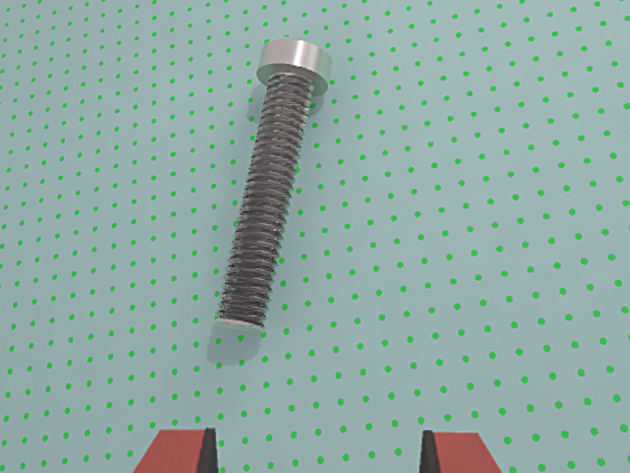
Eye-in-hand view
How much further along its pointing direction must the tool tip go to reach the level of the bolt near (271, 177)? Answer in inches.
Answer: 6.8 inches
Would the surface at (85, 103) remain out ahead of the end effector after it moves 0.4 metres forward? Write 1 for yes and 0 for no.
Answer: 0
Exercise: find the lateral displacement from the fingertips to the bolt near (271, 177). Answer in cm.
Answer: 2.0 centimetres left
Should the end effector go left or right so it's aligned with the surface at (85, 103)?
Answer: left
